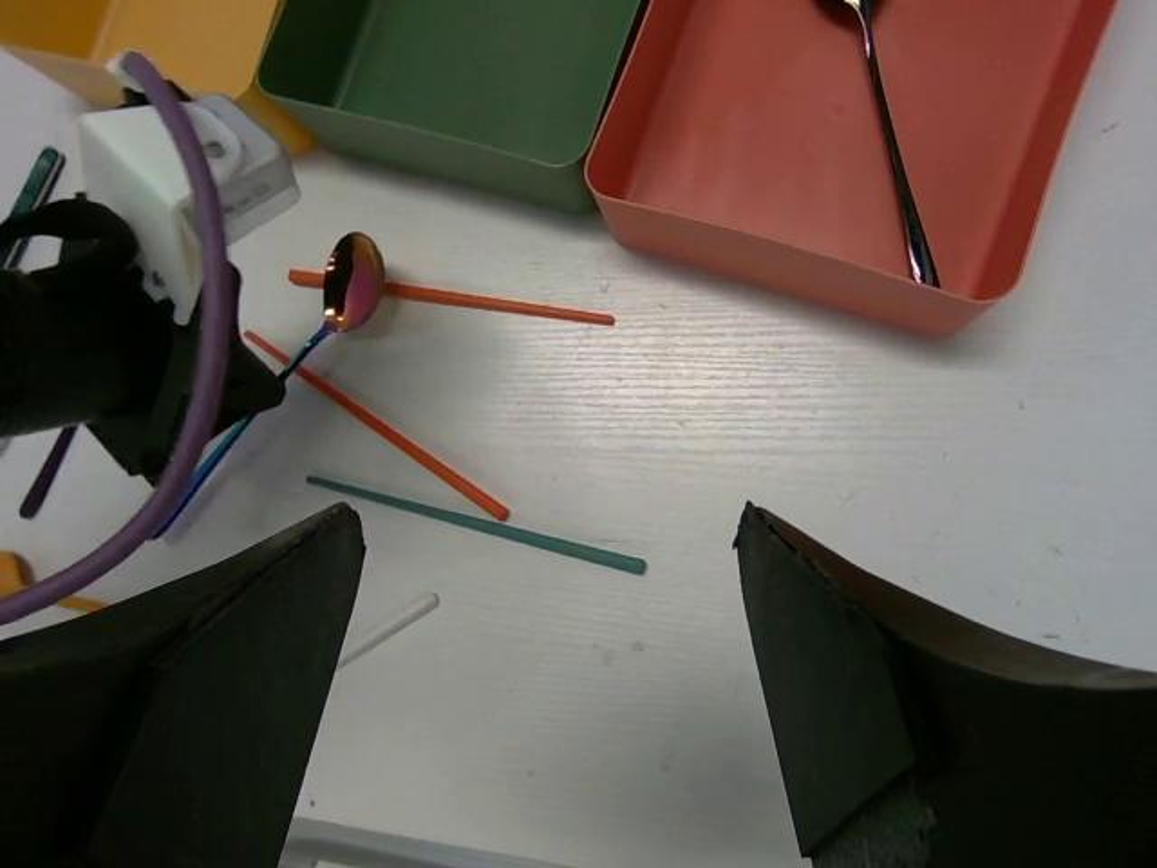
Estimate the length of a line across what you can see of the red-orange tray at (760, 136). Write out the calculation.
Real span ≈ 18.6 cm
Edge pixels: (625, 52), (1050, 177)
Apparent span = √((1050 - 625)² + (177 - 52)²) = 443 px
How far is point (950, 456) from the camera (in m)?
0.32
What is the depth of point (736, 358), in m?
0.35
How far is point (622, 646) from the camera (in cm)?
34.2
